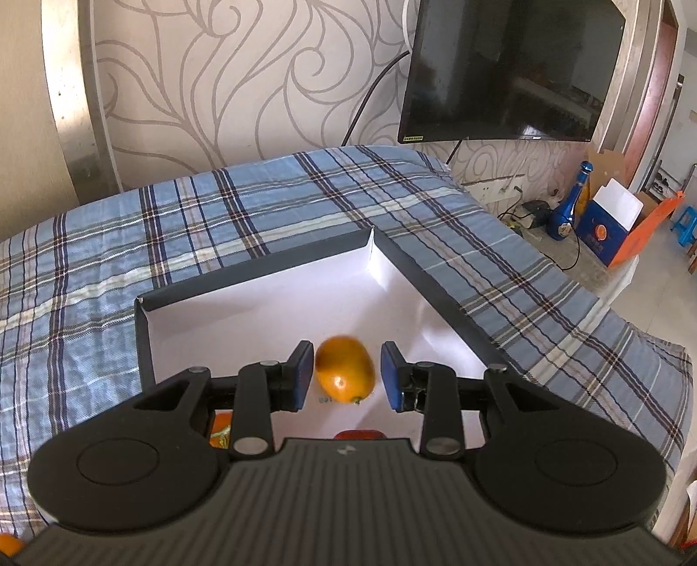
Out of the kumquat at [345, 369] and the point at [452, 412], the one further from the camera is the kumquat at [345, 369].
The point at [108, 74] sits 275 millimeters from the camera.
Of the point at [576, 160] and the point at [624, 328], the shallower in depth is the point at [624, 328].
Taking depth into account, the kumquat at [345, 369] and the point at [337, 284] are 98 millimeters apart.
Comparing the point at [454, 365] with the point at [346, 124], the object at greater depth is the point at [346, 124].
